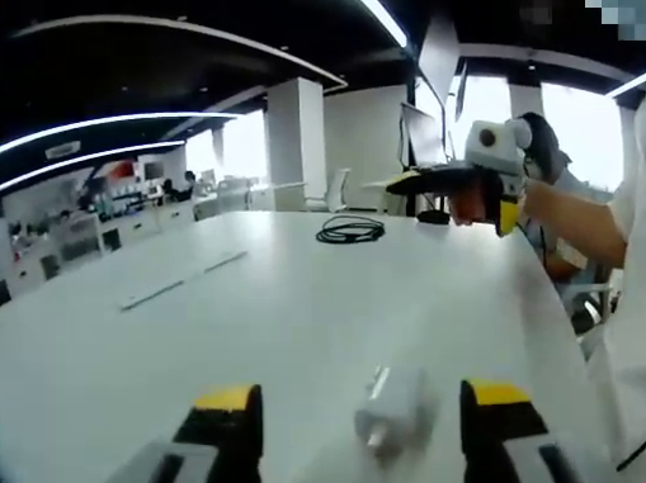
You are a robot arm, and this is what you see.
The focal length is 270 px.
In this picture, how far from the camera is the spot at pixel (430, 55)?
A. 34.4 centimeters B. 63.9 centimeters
B
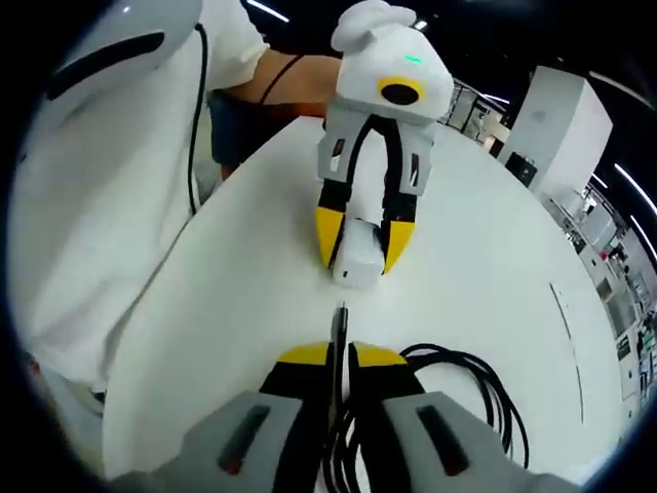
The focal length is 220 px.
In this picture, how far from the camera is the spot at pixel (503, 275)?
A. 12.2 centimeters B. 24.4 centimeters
B
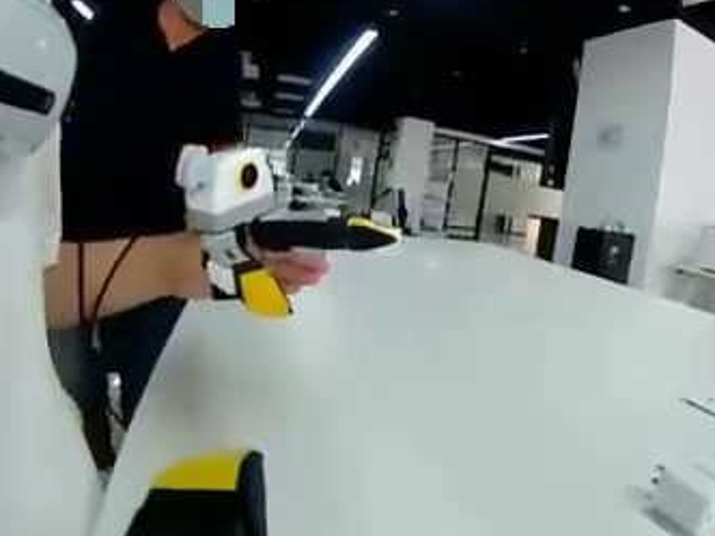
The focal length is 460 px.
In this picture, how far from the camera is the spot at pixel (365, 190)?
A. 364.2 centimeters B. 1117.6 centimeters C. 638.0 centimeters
C
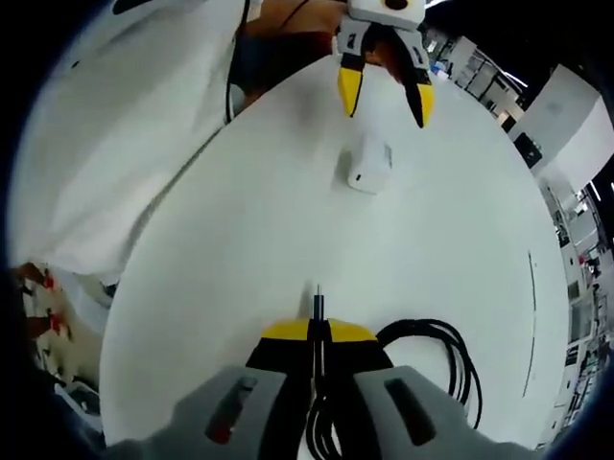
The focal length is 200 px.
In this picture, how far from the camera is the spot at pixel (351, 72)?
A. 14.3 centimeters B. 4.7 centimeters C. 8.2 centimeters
A
